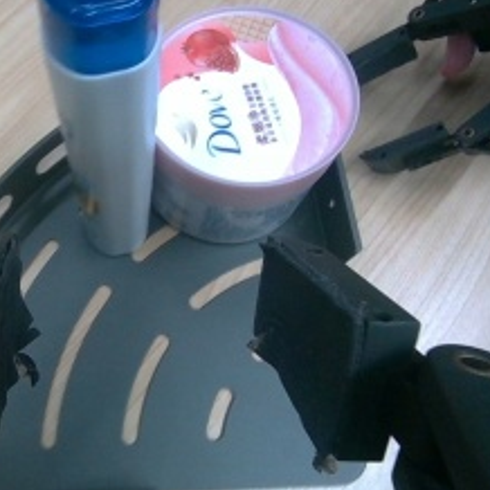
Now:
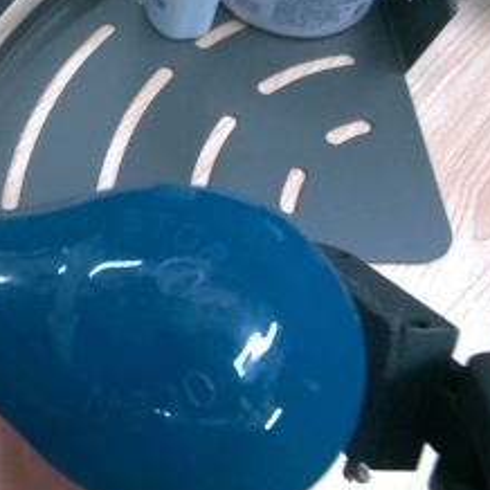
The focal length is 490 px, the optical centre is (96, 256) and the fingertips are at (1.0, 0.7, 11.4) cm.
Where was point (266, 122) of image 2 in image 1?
[196, 339]
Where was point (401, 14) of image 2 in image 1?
[325, 216]
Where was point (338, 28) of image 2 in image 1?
[263, 234]
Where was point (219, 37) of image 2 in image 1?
[153, 247]
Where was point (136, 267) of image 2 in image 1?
out of view
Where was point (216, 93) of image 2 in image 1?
[151, 310]
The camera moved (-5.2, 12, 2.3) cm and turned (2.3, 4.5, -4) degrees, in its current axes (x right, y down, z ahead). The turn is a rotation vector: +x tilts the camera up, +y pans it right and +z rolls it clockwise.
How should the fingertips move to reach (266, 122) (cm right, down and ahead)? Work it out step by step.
Match in image 1: (196, 339)
Lens distortion: small
Corrected for the turn = (196, 339) rotated by (-2.3, -4.5, 4) degrees = (150, 364)
Parallax in y = 364 - 122 = 242 px
Pixels from centre = 364 - 256 = 108 px
Depth = (focal length · move down - pixels from centre · move ahead) / parallax = (490 · 12 - 108 · 2.3) / 242 = (5880 - 248.4) / 242 = 5631.6 / 242 = 23.3 cm
Right of the camera = (x - centre x) · depth / focal length = (266 - 96) · 23.3 / 490 = 8.1 cm
Down from the camera = (y - centre y) · depth / focal length = (122 - 256) · 23.3 / 490 = -6.4 cm
From the fingertips = (right, down, depth) - fingertips = (8.1, -6.4, 23.3) - (1.0, 0.7, 11.4) = (7.1, -7.1, 11.9) cm
If I closed now, would that point be between the fingertips? no
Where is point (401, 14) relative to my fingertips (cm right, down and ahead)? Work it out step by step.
Match in image 1: (325, 216)
Lens distortion: small
Corrected for the turn = (325, 216) rotated by (-2.3, -4.5, 4) degrees = (281, 251)
Parallax in y = 251 - 14 = 237 px
Pixels from centre = 251 - 256 = -5 px
Depth = (focal length · move down - pixels from centre · move ahead) / parallax = (490 · 12 - (-5) · 2.3) / 237 = (5880 - (-11.5)) / 237 = 5891.5 / 237 = 24.9 cm
Right of the camera ≈ 15.7 cm
Down from the camera ≈ -12.5 cm
From the fingertips = (right, down, depth) - fingertips = (15.7, -12.5, 24.9) - (1.0, 0.7, 11.4) = (14.7, -13.2, 13.5) cm
If I closed now, would that point be between the fingertips? no
